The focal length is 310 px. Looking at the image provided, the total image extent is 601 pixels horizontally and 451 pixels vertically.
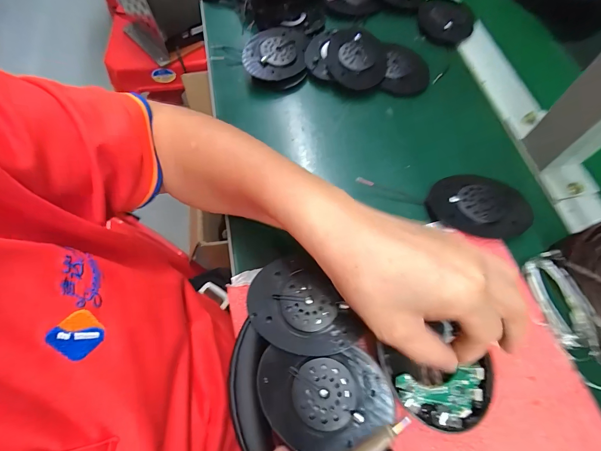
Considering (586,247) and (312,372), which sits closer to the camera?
(312,372)

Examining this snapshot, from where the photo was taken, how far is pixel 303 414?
0.646 ft

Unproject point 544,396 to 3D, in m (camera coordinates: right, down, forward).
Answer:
(0.171, 0.120, 0.219)

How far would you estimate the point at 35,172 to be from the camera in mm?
181

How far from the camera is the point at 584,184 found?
289 millimetres

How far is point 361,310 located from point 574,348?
19.1 centimetres

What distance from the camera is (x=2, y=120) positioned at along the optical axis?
170 mm

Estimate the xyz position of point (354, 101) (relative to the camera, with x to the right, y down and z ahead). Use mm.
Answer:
(59, -135, 341)

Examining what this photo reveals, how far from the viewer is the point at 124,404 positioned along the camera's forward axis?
0.205m

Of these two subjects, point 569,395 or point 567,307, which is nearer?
point 569,395

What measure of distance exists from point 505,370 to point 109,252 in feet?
1.004

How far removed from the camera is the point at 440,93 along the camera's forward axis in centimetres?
34.9

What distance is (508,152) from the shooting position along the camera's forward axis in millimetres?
335

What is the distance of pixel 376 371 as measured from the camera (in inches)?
8.15

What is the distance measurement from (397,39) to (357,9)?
7.1cm

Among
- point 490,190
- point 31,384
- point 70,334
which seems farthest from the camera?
point 490,190

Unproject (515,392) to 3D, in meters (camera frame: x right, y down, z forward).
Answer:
(0.152, 0.118, 0.221)

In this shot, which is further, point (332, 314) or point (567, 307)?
point (567, 307)

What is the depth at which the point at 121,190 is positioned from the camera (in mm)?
241

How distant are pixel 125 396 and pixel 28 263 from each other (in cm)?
10.5

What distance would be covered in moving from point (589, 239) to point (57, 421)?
13.91 inches

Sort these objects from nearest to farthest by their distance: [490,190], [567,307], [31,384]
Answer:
[31,384], [567,307], [490,190]

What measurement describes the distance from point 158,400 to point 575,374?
30.3cm
